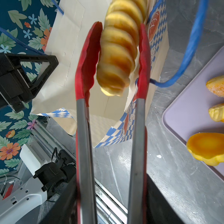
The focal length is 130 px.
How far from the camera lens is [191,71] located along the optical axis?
358mm

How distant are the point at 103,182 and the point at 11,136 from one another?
46.1 cm

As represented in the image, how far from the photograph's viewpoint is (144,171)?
74mm

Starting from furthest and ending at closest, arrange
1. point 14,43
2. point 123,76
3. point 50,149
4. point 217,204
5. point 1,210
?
point 50,149, point 14,43, point 217,204, point 1,210, point 123,76

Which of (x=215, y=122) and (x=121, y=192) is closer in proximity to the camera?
(x=215, y=122)

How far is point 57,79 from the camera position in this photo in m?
0.234

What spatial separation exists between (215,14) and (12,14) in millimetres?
614

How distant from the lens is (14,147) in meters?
0.605

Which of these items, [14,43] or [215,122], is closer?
[215,122]

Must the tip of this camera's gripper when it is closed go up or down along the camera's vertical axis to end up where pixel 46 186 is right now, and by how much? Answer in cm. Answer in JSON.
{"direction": "down", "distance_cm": 14.5}

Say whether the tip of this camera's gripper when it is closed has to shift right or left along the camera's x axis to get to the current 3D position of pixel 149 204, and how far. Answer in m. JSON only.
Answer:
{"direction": "right", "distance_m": 0.023}

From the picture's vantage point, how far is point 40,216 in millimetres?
548

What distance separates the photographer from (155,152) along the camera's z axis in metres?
0.385

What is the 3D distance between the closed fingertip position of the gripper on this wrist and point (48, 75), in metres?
0.187

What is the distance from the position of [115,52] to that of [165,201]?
0.362ft

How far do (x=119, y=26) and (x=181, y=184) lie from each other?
0.394 metres

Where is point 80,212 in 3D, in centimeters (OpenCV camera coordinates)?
(-1.7, 5.2, 7.0)

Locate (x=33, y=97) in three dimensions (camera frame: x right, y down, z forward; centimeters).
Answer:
(-11.6, -2.0, 18.4)

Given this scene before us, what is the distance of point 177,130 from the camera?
36.2cm

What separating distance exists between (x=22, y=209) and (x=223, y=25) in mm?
685

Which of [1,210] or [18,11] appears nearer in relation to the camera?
[1,210]

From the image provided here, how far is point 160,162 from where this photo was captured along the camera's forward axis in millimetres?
377

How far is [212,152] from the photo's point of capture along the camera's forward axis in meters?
0.279

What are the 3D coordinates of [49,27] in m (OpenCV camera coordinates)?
(-0.251, -0.323, 0.495)

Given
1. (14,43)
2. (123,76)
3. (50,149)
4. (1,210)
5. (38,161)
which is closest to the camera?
(123,76)

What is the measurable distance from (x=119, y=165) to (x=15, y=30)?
560 mm

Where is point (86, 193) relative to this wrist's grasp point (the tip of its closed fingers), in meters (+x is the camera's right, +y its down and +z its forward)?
(-0.012, -0.004, -0.023)
